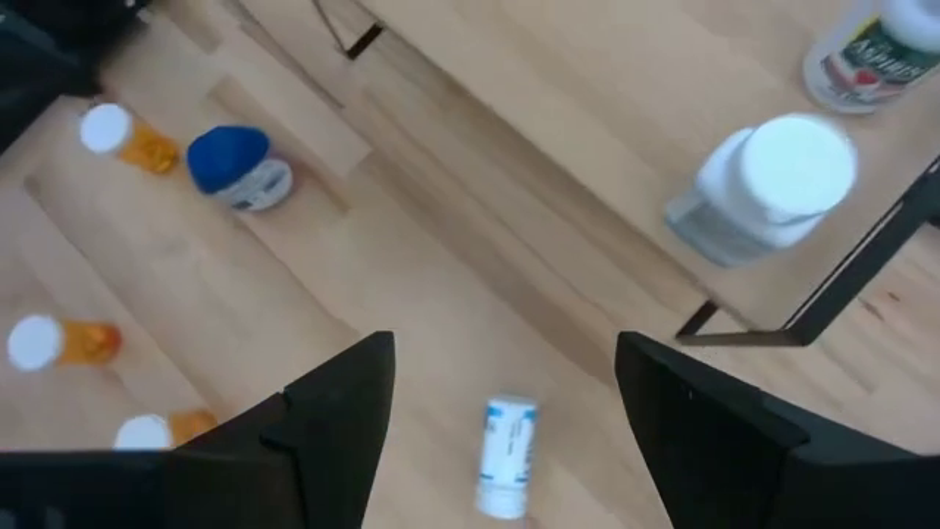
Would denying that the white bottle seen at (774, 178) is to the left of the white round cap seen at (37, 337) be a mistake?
No.
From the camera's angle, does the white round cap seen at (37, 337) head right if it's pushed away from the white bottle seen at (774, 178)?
No.
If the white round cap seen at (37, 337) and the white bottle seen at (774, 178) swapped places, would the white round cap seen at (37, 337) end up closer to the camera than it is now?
Yes.
